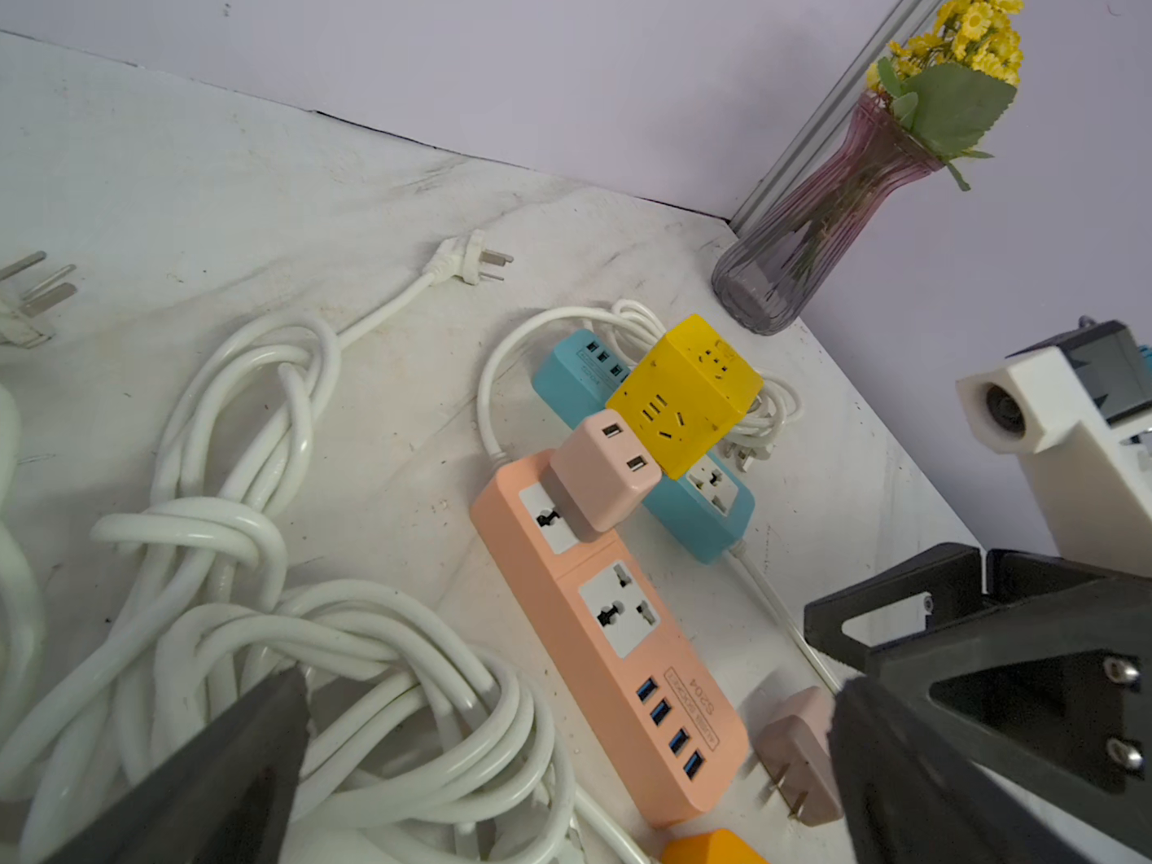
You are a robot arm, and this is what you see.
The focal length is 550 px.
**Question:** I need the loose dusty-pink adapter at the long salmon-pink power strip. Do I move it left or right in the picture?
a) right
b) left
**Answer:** b

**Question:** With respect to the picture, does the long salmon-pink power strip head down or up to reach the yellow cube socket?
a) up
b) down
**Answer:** a

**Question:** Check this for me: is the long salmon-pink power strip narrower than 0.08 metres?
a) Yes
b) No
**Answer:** a

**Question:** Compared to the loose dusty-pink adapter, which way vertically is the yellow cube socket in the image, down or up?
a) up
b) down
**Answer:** a

